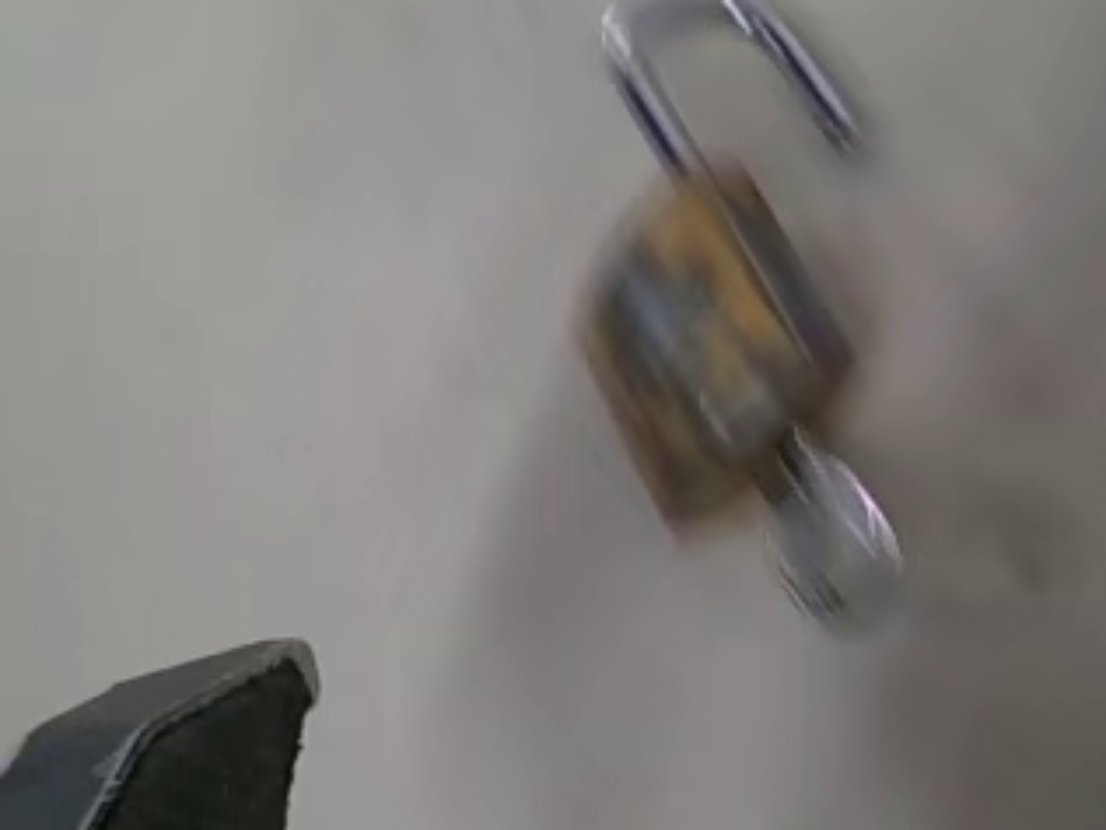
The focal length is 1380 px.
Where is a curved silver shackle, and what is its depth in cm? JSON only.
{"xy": [635, 26], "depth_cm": 13.1}
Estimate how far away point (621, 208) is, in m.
0.13
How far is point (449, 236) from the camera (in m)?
0.14
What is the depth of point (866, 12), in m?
0.12
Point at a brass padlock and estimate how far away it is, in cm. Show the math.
Position in the image: (719, 351)
Edge pixels: (587, 326), (824, 303)
Size in the image = √((824 − 587)² + (326 − 303)²) = 238 px
True size ≈ 2.1 cm
Depth = focal length × true size ÷ size in the image = 1380 × 2.1 ÷ 238 = 12.2 cm
